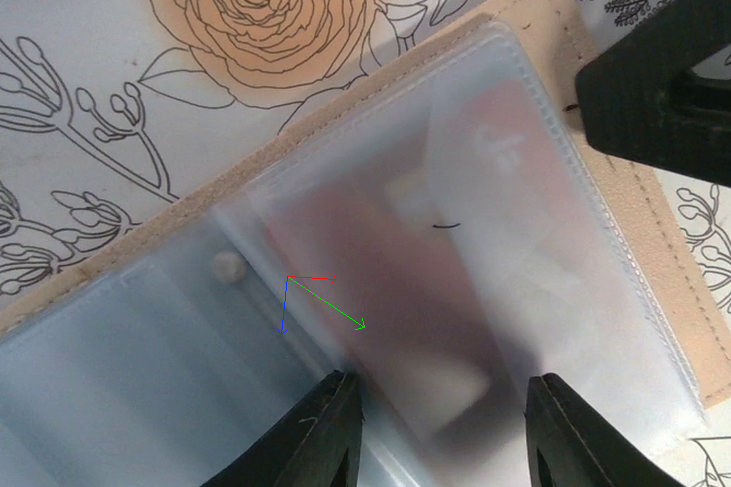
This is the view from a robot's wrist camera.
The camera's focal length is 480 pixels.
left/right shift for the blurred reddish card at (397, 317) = 0.4 inches left
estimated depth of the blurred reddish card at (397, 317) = 3.6 inches
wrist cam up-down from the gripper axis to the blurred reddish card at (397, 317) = 0.7 inches up
